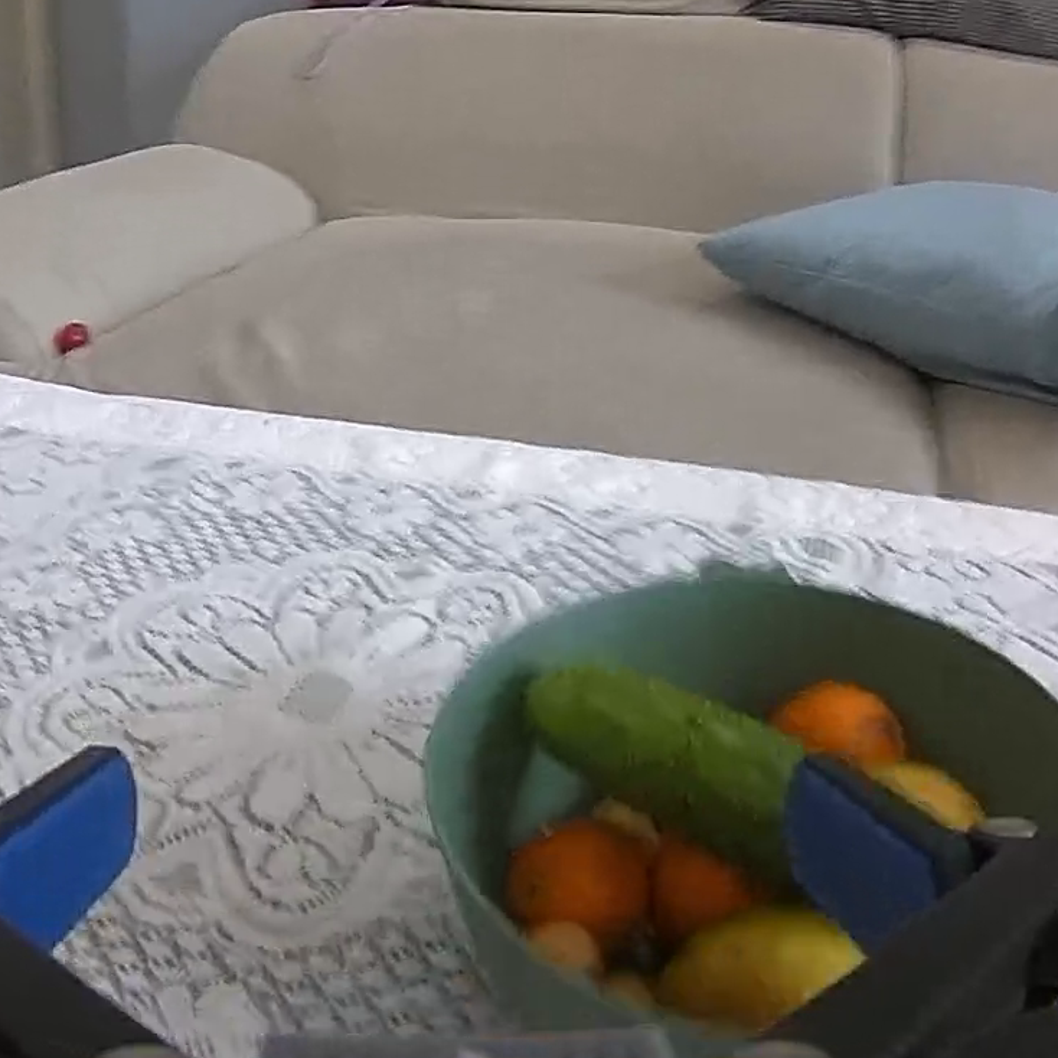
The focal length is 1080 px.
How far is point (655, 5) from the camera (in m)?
1.330
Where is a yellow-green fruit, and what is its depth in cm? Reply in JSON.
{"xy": [740, 975], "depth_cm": 25.1}
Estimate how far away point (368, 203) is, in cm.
142.9
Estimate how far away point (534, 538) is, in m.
0.580
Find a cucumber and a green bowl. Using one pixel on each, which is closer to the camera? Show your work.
Cucumber: at (660, 747), depth ≈ 29.4 cm
Green bowl: at (740, 637), depth ≈ 37.3 cm
Compare the depths: 29.4 < 37.3
Closer: cucumber
